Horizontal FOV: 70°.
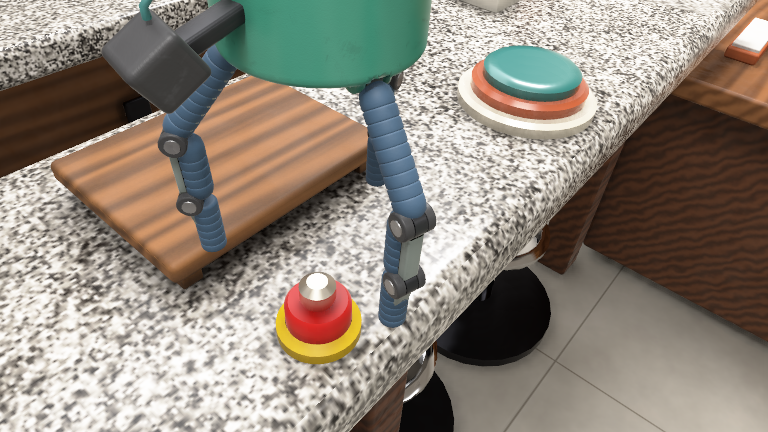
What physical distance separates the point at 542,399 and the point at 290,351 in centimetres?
118.8

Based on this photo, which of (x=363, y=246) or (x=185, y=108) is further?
(x=363, y=246)

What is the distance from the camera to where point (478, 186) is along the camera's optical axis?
0.589 metres

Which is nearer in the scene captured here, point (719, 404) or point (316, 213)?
point (316, 213)

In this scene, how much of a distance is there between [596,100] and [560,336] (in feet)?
3.316

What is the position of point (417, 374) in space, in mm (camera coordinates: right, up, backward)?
(67, -316, -1096)

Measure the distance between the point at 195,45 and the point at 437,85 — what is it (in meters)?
0.575

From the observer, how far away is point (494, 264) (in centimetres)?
54.1

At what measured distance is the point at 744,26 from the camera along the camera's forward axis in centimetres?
145.0

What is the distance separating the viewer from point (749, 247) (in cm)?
144.0

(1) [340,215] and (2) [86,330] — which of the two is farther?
(1) [340,215]

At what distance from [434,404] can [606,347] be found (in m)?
0.554

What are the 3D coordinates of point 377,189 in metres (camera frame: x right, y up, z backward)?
(-0.007, 0.028, -0.576)

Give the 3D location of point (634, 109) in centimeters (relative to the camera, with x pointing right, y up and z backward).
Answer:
(34.1, 14.5, -74.9)

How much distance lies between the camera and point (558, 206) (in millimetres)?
635

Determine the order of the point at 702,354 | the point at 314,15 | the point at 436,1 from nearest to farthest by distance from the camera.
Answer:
1. the point at 314,15
2. the point at 436,1
3. the point at 702,354

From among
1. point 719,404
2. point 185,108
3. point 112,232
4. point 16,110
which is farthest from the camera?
point 719,404

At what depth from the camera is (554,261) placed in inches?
68.74

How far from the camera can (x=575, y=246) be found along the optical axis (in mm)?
1676

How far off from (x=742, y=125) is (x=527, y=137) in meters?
0.945

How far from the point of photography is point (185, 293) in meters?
0.462

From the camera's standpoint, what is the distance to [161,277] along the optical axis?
474 mm

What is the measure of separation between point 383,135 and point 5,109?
1116 mm
